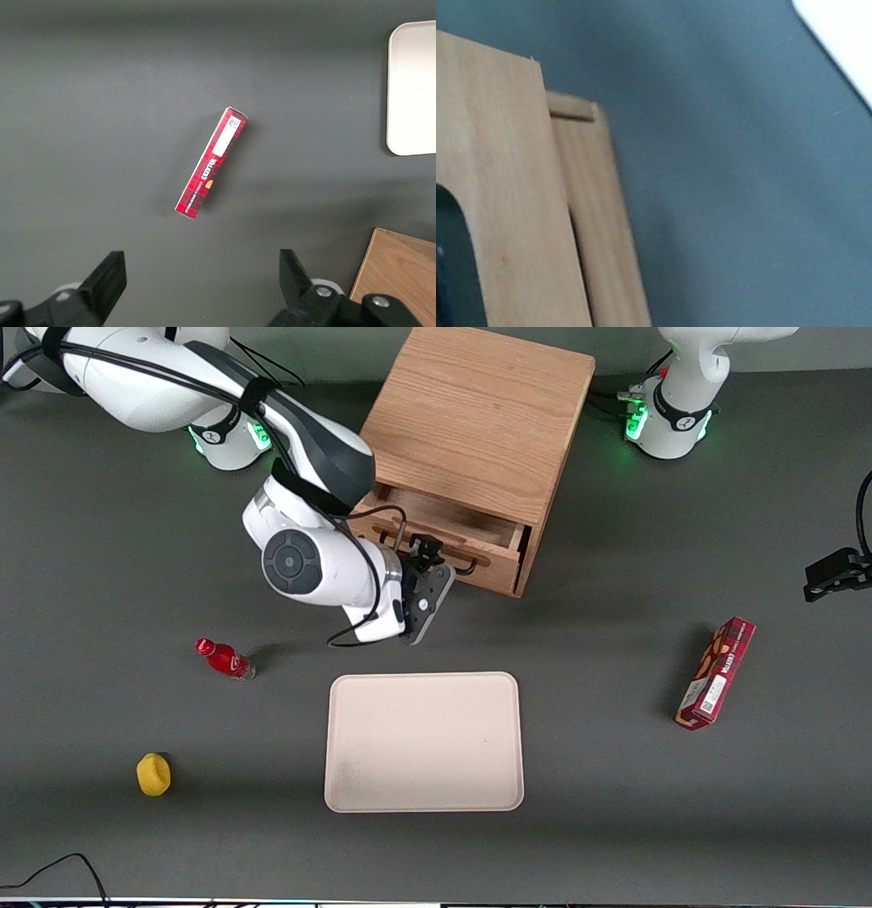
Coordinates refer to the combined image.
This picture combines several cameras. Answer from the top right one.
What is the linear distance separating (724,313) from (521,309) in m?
0.21

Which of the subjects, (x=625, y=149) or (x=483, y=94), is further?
(x=625, y=149)

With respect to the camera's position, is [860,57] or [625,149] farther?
[625,149]

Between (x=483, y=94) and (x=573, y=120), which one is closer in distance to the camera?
(x=483, y=94)

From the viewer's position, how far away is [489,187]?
0.723 ft

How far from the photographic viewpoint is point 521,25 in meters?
0.48

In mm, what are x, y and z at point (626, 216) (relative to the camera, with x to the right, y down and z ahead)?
(-22, 43, 425)

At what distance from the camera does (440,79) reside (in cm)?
21.6

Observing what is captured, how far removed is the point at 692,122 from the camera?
15.91 inches

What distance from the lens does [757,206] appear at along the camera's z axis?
38.1 cm

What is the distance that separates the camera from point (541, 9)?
46.6 cm

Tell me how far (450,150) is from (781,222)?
0.790 ft

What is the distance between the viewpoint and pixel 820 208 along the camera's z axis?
0.36 m

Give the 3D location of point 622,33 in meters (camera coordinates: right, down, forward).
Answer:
(-0.026, -0.103, 0.431)

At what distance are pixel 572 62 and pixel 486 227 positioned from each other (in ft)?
0.87

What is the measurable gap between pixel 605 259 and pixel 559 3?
224 millimetres

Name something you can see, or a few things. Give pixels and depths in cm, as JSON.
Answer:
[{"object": "handle bar", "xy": [458, 309], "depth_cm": 13.0}]

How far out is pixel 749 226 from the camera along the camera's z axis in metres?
0.38
